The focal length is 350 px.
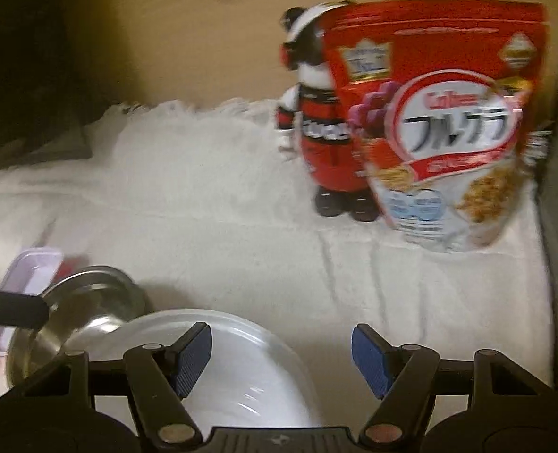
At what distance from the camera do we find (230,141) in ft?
1.621

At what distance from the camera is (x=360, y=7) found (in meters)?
0.240

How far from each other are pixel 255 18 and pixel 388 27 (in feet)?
0.754

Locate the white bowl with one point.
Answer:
(238, 381)

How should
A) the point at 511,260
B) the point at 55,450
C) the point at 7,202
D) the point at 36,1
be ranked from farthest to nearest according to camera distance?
the point at 7,202, the point at 36,1, the point at 511,260, the point at 55,450

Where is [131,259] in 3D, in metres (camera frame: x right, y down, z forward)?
(-0.192, 0.042, 0.430)

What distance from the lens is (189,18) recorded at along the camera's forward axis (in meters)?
0.441

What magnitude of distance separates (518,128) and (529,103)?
3.3 cm

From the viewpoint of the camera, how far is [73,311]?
1.104 feet

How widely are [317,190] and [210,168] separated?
0.159m

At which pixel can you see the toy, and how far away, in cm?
[323, 130], 34.1 cm

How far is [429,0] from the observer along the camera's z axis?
227mm

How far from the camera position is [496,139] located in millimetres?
284

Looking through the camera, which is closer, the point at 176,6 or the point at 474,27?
the point at 474,27

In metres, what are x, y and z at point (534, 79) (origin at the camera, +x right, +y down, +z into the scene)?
(0.250, -0.149, 0.257)

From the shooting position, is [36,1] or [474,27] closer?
[474,27]

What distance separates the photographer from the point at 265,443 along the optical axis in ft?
0.167

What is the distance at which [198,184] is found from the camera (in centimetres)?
49.2

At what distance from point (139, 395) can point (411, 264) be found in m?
0.322
